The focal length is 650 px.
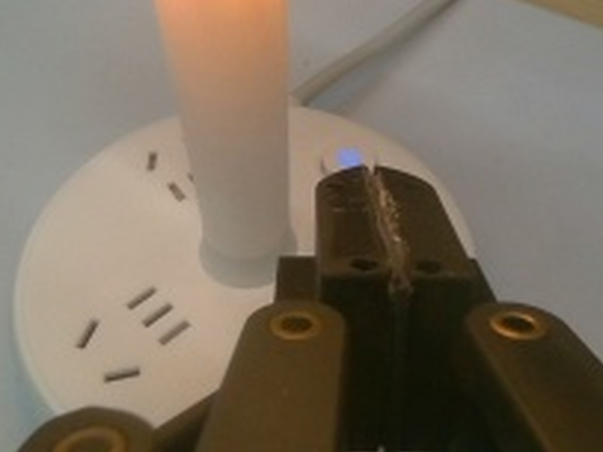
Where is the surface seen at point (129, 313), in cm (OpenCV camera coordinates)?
(-4.0, 2.0, 15.0)

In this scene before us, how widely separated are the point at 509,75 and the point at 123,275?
176mm

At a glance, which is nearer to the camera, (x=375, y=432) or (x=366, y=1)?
(x=375, y=432)

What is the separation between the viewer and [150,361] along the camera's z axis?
0.143m

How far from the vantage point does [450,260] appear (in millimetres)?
82

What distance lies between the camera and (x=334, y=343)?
70mm

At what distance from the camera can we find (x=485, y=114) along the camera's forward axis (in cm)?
24.1

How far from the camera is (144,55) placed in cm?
26.2

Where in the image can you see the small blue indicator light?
(349, 156)

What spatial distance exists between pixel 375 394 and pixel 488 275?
0.404 ft

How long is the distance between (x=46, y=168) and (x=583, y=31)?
0.228 meters

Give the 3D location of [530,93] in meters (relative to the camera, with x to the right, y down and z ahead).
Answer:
(0.090, -0.052, 0.249)

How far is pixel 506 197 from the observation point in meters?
0.214

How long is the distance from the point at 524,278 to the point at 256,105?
0.114 meters

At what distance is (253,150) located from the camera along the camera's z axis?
0.124 m

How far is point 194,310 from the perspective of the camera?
151 millimetres

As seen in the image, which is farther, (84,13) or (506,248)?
(84,13)

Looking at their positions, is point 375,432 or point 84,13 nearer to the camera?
point 375,432
